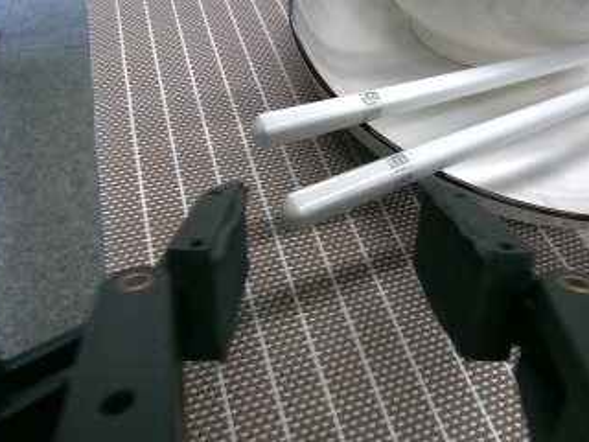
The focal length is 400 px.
Which is at less depth: the spot at 337,150 or the chopsticks seen at 473,139? Answer in a sentence.
=> The chopsticks seen at 473,139 is nearer the lens.
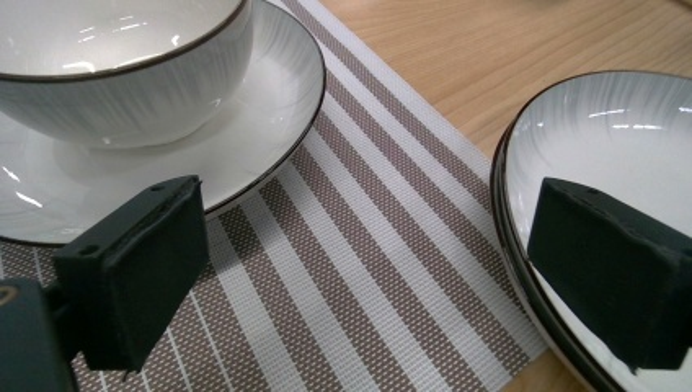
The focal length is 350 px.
Which is at less depth: the large white dark-rimmed plate seen at 603,129 or the spot at 606,358? Answer in a sentence.
=> The spot at 606,358 is nearer the lens.
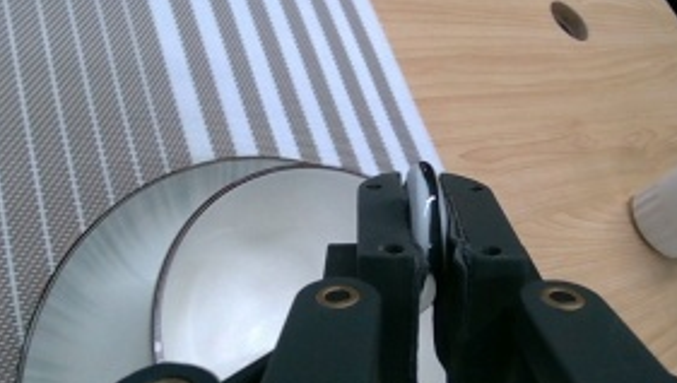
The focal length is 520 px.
Which is at less depth: the dark-rimmed plate seen at 85,336 or the white bowl seen at 261,287? Answer in a sentence.
=> The dark-rimmed plate is nearer the lens.
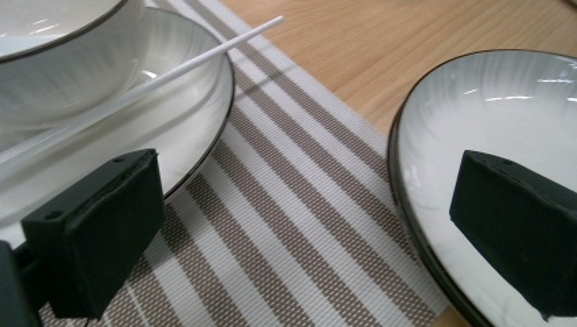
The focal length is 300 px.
Which is at less depth: the large plate seen at 490,116 or the spot at 463,203? Answer in a sentence.
=> The spot at 463,203 is nearer the lens.
